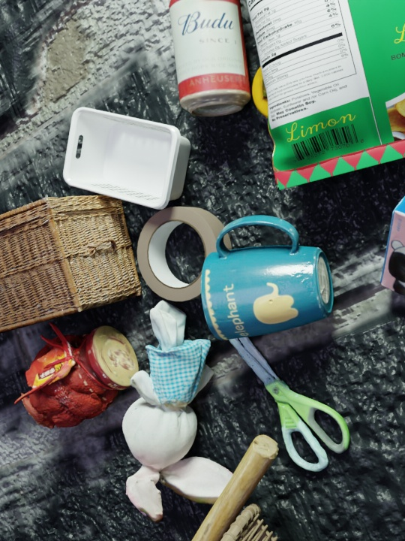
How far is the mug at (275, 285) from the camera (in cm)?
61.9
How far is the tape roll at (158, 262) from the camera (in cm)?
69.0
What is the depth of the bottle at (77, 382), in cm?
72.1
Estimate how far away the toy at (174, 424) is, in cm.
68.3
